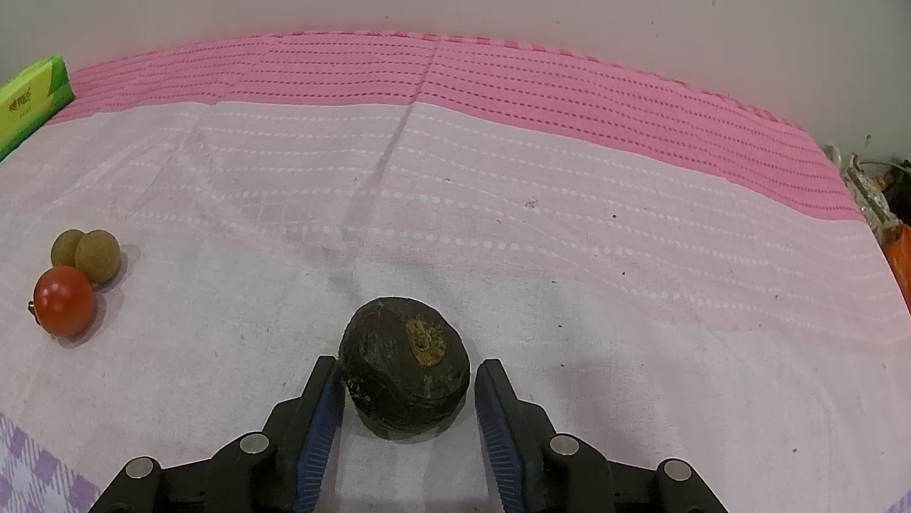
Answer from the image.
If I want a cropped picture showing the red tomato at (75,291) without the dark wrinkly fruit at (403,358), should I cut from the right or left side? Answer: right
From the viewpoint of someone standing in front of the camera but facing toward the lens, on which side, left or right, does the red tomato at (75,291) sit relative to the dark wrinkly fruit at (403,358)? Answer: right
